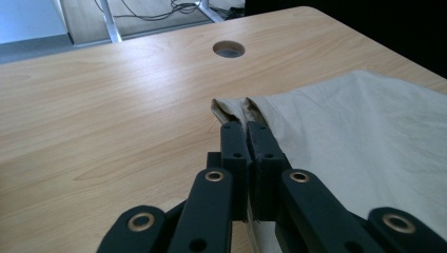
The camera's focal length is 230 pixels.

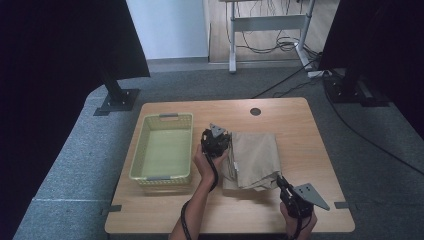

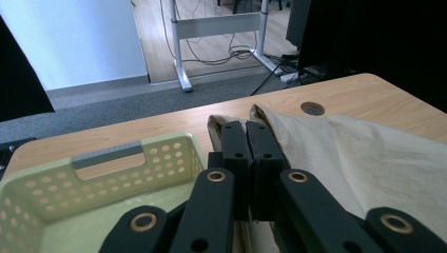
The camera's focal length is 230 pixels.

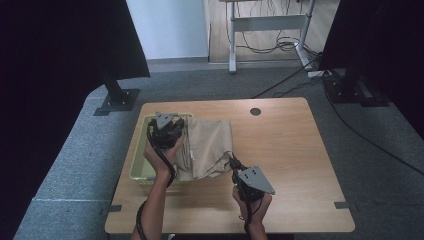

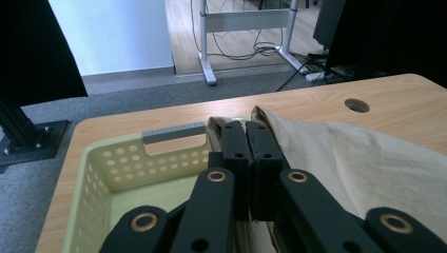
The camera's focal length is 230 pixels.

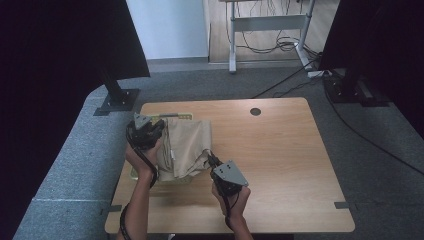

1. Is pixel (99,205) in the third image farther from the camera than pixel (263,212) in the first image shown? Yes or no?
yes
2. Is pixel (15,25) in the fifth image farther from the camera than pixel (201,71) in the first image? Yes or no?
yes
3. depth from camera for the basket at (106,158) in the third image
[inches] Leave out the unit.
10.7
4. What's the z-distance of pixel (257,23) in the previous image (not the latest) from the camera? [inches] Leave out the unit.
73.4
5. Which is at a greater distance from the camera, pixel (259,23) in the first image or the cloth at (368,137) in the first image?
pixel (259,23) in the first image
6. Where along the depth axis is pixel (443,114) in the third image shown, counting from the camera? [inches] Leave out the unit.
18.6
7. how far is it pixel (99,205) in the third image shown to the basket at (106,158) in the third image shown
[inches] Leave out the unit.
3.1
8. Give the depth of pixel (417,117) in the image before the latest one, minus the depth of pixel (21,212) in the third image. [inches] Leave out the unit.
8.0
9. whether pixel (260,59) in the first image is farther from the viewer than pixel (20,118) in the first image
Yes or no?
yes
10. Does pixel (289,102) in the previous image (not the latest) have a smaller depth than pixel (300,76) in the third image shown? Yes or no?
yes
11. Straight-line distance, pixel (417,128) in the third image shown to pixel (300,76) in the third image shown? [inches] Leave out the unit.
59.0
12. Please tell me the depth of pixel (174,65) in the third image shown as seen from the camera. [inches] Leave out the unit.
79.6
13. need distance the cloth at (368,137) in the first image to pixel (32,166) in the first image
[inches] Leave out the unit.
12.9
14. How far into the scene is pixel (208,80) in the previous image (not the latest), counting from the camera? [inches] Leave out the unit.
67.6
